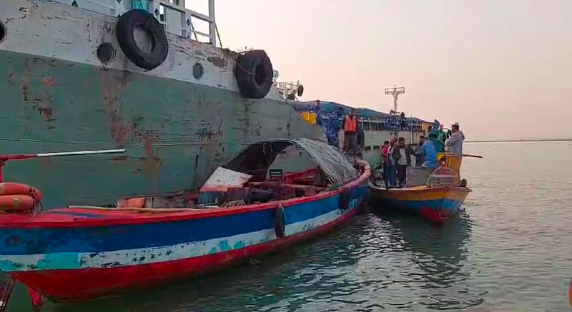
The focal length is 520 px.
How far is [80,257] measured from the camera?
20.1 feet

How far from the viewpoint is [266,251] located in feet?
28.7

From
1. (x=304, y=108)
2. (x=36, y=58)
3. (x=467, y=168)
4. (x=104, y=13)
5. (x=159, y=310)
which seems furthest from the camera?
(x=467, y=168)

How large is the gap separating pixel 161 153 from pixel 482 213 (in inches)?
379

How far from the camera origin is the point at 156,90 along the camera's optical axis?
10.4m

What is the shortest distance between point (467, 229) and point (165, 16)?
8888mm

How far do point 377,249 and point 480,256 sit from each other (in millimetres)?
1889

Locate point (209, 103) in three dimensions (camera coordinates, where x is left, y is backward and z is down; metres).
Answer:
(1.75, -11.85, -1.19)

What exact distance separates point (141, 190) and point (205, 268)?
3.17 m

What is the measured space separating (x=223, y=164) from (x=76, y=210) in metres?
5.69

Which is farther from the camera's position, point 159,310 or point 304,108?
point 304,108

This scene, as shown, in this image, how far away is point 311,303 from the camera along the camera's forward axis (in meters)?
7.00

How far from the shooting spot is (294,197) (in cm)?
1072

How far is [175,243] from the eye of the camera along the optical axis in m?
7.00

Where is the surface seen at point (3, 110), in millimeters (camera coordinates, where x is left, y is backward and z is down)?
(4177, -7691, -676)

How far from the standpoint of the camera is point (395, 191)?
13.3 metres

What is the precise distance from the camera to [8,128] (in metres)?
7.76

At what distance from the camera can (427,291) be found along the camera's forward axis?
295 inches

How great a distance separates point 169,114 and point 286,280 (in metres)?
4.62

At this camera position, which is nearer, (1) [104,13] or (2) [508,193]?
(1) [104,13]

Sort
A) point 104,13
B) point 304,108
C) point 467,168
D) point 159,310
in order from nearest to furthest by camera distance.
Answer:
point 159,310
point 104,13
point 304,108
point 467,168

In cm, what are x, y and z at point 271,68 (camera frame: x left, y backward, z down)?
(38, -1350, -226)

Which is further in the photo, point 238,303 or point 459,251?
point 459,251
